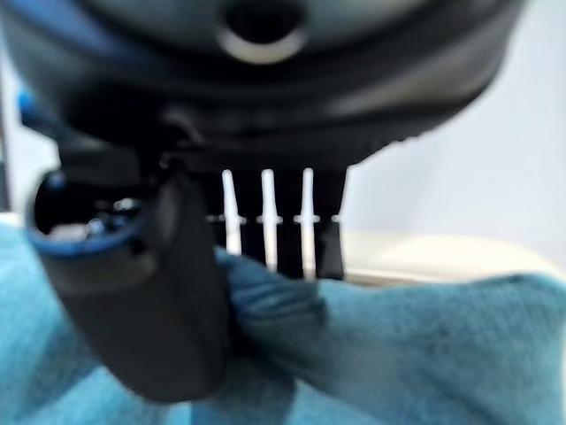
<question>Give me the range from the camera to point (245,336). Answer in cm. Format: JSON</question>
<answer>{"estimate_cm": 9.7}</answer>
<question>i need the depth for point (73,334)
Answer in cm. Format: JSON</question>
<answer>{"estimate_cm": 10.7}</answer>
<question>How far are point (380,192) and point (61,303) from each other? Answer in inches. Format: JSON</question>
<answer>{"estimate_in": 22.8}</answer>
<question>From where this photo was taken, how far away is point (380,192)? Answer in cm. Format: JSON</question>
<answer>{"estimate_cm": 57.5}</answer>
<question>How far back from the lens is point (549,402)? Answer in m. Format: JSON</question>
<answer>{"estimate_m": 0.074}</answer>
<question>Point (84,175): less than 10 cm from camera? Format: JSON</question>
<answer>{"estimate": true}</answer>
